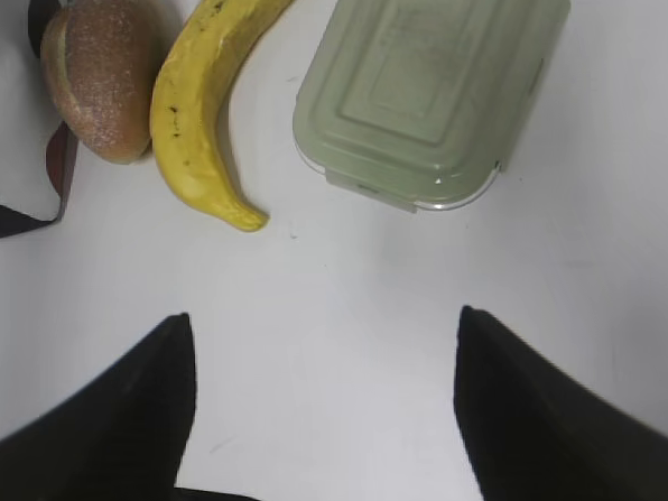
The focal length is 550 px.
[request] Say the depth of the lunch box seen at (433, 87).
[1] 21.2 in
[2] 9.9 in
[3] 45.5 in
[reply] 2
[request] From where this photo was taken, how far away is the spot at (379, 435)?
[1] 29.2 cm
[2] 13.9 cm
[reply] 1
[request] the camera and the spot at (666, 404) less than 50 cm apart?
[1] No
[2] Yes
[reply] 2
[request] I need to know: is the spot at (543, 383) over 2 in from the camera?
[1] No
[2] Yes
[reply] 2
